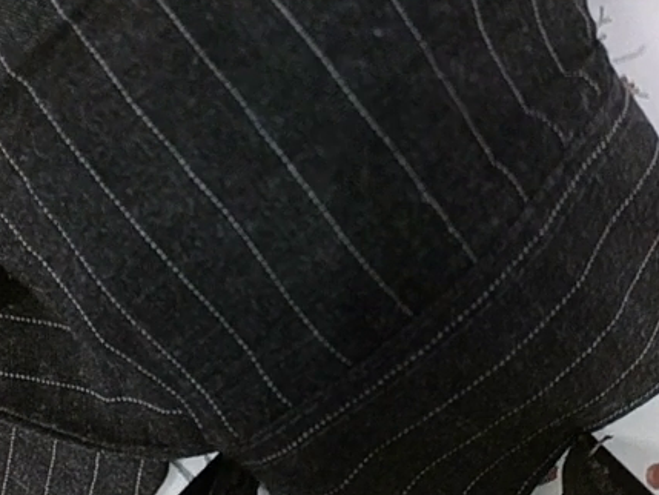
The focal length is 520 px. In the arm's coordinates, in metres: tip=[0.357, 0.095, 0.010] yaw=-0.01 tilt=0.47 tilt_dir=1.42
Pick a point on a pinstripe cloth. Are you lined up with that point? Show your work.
Pinstripe cloth: at (294, 183)
Where the gripper would land: (410, 463)
Offset right in the picture: about -0.017 m
Offset up in the picture: about 0.054 m
Picture right, in the arm's axes = (cos(yaw), sin(yaw)) = (cos(-0.01), sin(-0.01)) = (1.000, -0.010)
Picture up, in the arm's axes = (-sin(yaw), cos(yaw)) = (0.010, 1.000)
Move = offset right * picture right + offset up * picture up = -0.017 * (1.000, -0.010) + 0.054 * (0.010, 1.000) = (-0.016, 0.054) m
New position = tip + move = (0.357, 0.095) + (-0.016, 0.054) = (0.341, 0.149) m
Length of the move = sqrt((-0.016)^2 + 0.054^2) = 0.056 m
Lined up (within 0.02 m)? 0.056 >= 0.02, so no
